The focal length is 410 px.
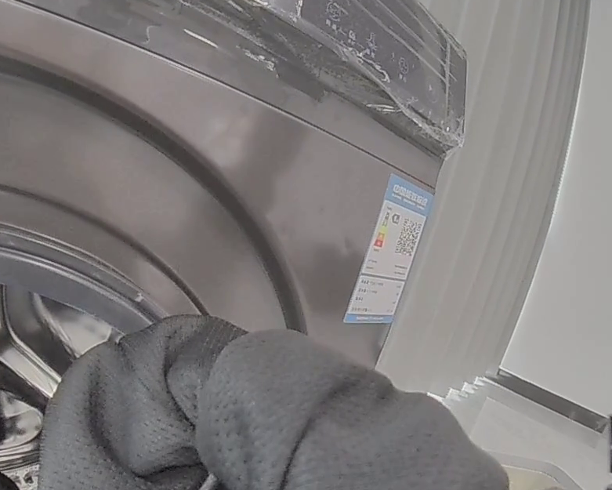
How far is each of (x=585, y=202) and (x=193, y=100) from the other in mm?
2461

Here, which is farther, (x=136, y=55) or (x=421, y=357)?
(x=421, y=357)

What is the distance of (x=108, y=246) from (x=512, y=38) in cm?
152.5

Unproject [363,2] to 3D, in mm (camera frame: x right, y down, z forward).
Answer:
(36, -141, 214)

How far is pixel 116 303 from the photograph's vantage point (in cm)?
17.5

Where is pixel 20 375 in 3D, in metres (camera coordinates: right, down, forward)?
(-0.335, 0.160, 0.404)

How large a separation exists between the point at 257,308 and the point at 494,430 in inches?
71.59

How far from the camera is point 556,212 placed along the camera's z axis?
2119 millimetres

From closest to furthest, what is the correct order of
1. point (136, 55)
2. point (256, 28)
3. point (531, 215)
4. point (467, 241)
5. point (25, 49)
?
point (25, 49)
point (136, 55)
point (256, 28)
point (467, 241)
point (531, 215)

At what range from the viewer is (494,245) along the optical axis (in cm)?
161.2

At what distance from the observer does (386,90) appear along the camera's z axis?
0.754ft

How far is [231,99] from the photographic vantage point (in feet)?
0.59

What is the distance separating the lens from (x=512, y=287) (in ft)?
6.38

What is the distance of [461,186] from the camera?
4.097ft

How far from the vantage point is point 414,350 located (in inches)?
54.30

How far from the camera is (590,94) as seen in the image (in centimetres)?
200.4

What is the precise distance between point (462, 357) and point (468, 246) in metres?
0.60

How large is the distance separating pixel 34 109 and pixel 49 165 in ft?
0.08

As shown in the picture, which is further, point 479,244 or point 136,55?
point 479,244

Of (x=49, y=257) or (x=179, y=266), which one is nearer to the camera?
(x=49, y=257)

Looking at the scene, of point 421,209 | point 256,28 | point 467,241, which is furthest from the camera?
point 467,241

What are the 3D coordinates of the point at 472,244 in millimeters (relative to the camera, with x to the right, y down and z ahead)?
(607, 0, 1439)

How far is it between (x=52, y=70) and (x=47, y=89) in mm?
10
